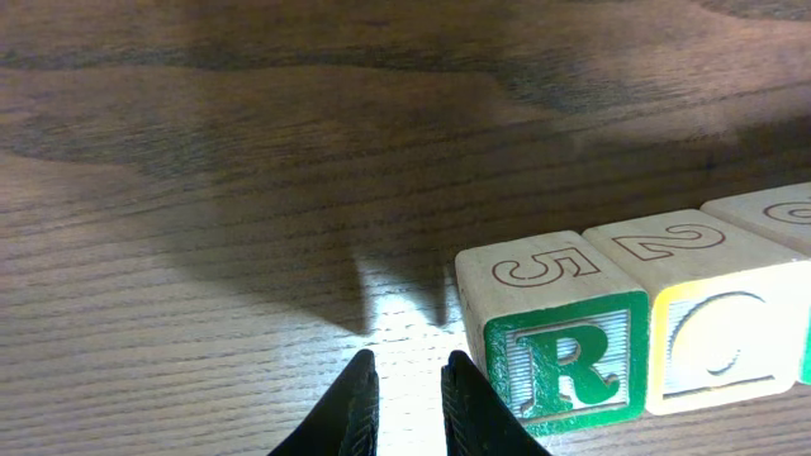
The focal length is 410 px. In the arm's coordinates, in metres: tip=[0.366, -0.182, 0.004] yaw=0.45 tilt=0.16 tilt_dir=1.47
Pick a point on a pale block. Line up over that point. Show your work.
Pale block: pixel (769, 210)
Spot straight below the gripper: (400, 343)
Offset right in the picture ≈ 0.081 m
Offset up in the picture ≈ 0.039 m
Picture right, in the arm's axes = (cos(yaw), sin(yaw)) = (cos(0.45), sin(0.45)) = (0.900, 0.435)
Picture up, in the arm's axes = (-sin(yaw), cos(yaw)) = (-0.435, 0.900)
Move = offset right · picture right + offset up · picture up = 0.081 · (0.900, 0.435) + 0.039 · (-0.435, 0.900) = (0.056, 0.070) m
Goal = tip + move = (0.366, -0.182) + (0.056, 0.070) = (0.422, -0.112) m
Distance to move = √(0.056² + 0.070²) = 0.090 m
Lined up to begin with (within 0.02 m)? 0.090 ≥ 0.02, so no
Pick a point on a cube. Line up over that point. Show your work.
Cube: pixel (553, 304)
Spot straight below the gripper: (400, 343)
Offset right in the picture ≈ 0.026 m
Offset up in the picture ≈ 0.026 m
Picture right, in the arm's axes = (cos(yaw), sin(yaw)) = (cos(0.45), sin(0.45)) = (0.900, 0.435)
Picture up, in the arm's axes = (-sin(yaw), cos(yaw)) = (-0.435, 0.900)
Move = offset right · picture right + offset up · picture up = 0.026 · (0.900, 0.435) + 0.026 · (-0.435, 0.900) = (0.012, 0.035) m
Goal = tip + move = (0.366, -0.182) + (0.012, 0.035) = (0.378, -0.147) m
Distance to move = √(0.012² + 0.035²) = 0.037 m
Lined up to begin with (within 0.02 m)? 0.037 ≥ 0.02, so no
